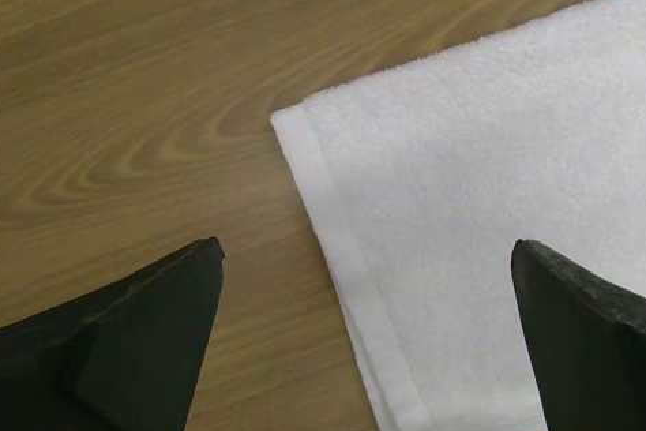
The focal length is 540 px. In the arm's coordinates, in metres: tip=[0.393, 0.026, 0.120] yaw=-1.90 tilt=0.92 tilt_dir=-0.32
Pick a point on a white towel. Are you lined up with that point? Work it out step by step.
White towel: pixel (633, 130)
Spot straight below the gripper: (378, 232)
Offset right in the image ≈ 0.121 m
Offset up in the image ≈ 0.049 m
Image right, in the arm's axes = (cos(yaw), sin(yaw)) = (cos(-1.90), sin(-1.90)) = (-0.323, -0.946)
Image up, in the arm's axes = (-sin(yaw), cos(yaw)) = (0.946, -0.323)
Move = offset right × image right + offset up × image up = 0.121 × (-0.323, -0.946) + 0.049 × (0.946, -0.323) = (0.007, -0.130) m
New position = tip + move = (0.393, 0.026) + (0.007, -0.130) = (0.400, -0.104) m
Length of the move = √(0.007² + (-0.130)²) = 0.130 m
Lined up (within 0.02 m)? 0.130 ≥ 0.02, so no
